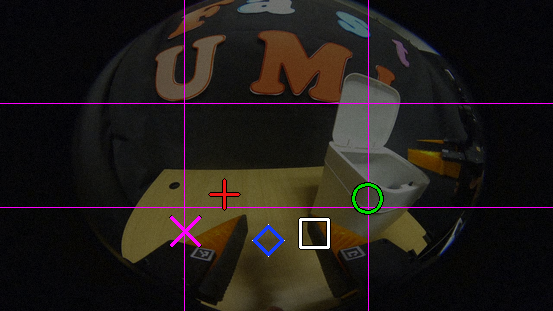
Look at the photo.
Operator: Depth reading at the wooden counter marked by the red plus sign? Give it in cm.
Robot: Roughly 50.5 centimetres from the viewpoint.
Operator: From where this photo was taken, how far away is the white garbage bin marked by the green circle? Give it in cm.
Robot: It's roughly 15.6 centimetres from the lens.
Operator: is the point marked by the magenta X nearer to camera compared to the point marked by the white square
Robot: No
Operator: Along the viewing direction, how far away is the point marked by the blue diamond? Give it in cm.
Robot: It's about 34.2 centimetres away.
